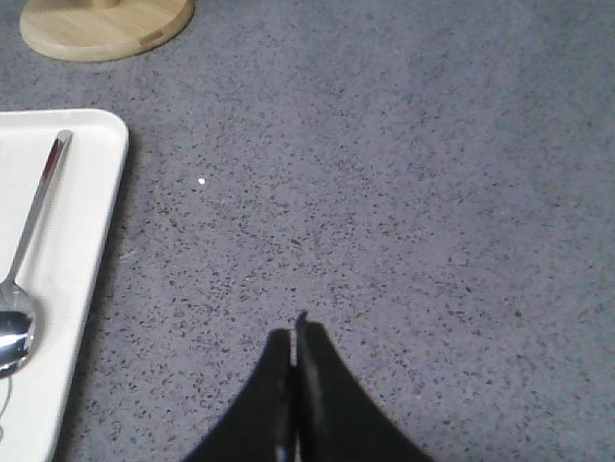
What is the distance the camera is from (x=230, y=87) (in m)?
0.416

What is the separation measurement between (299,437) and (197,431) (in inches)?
6.70

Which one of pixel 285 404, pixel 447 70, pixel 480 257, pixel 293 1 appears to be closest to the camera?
pixel 285 404

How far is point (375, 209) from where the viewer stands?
13.17 inches

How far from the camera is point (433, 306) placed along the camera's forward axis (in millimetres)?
290

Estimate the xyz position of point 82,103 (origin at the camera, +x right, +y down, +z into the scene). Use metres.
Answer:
(-0.172, -0.097, 0.404)

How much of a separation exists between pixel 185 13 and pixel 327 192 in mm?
243

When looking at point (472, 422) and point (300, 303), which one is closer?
point (472, 422)

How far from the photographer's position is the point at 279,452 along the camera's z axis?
2.80 inches

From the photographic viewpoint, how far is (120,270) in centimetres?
30.5

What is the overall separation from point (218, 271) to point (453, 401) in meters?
0.140

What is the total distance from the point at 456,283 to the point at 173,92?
257 millimetres

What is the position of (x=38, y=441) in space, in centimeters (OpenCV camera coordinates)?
(-11.5, 9.0, 23.0)

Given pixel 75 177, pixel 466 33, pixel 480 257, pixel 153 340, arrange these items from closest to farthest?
pixel 153 340, pixel 480 257, pixel 75 177, pixel 466 33

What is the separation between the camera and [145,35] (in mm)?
441

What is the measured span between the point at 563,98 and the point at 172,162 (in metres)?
0.288

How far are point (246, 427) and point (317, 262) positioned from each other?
0.232m

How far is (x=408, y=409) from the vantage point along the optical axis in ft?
0.836

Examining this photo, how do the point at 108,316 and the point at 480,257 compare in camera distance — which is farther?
the point at 480,257

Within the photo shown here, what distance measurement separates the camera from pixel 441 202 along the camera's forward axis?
338 mm

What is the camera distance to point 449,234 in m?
0.322

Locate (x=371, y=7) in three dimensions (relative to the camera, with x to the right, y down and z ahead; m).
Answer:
(0.058, -0.204, 0.492)
